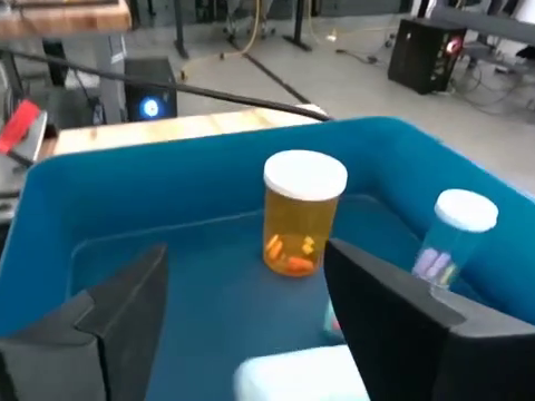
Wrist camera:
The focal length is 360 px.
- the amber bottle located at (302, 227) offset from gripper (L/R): 0.04 metres to the right
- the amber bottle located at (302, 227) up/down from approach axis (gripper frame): 0.03 metres down
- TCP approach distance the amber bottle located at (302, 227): 0.09 metres
